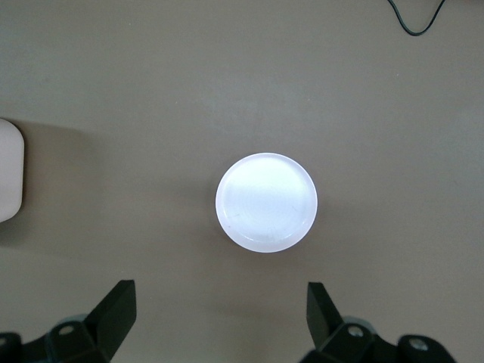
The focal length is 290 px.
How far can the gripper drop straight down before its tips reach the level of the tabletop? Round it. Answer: 0.39 meters
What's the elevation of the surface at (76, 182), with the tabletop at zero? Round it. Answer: 0.00 meters
